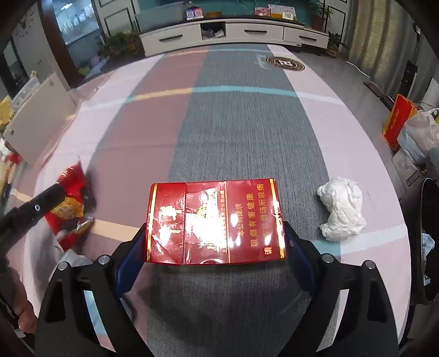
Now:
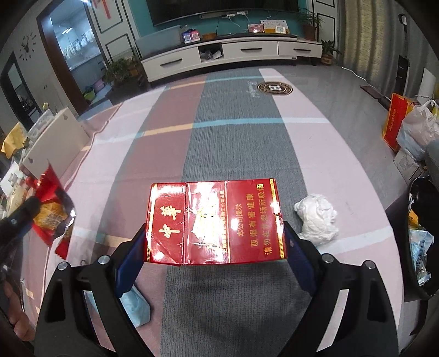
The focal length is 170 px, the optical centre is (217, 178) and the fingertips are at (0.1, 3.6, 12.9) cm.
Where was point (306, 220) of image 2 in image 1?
[335, 208]
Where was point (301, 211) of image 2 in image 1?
[329, 196]
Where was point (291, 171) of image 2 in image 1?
[310, 148]
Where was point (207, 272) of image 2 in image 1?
[205, 270]
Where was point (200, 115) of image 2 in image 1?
[202, 80]
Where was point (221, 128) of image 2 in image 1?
[226, 94]
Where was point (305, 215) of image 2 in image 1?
[335, 202]
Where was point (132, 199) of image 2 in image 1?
[115, 171]
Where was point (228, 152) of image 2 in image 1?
[235, 120]
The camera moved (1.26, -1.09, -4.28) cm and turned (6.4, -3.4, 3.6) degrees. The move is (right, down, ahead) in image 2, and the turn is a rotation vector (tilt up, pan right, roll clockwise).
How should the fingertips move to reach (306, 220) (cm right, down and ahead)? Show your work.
In image 1: (335, 208)
Lens distortion: too large to triangulate
Estimated depth ~ 13.4 cm
Right of the camera ~ 8.0 cm
Down from the camera ~ 3.8 cm
From the fingertips = (right, down, depth) - fingertips = (8.0, 3.8, 13.4) - (0.1, 3.6, 12.9) = (7.9, 0.2, 0.5) cm
If I closed now, would that point be between the fingertips? no
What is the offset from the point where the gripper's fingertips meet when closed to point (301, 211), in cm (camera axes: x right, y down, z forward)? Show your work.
In image 1: (329, 196)
Lens distortion: too large to triangulate
Estimated depth ~ 14.1 cm
Right of the camera ~ 7.7 cm
Down from the camera ~ 3.0 cm
From the fingertips = (right, down, depth) - fingertips = (7.7, 3.0, 14.1) - (0.1, 3.6, 12.9) = (7.6, -0.6, 1.2) cm
If I closed now, would that point be between the fingertips? no
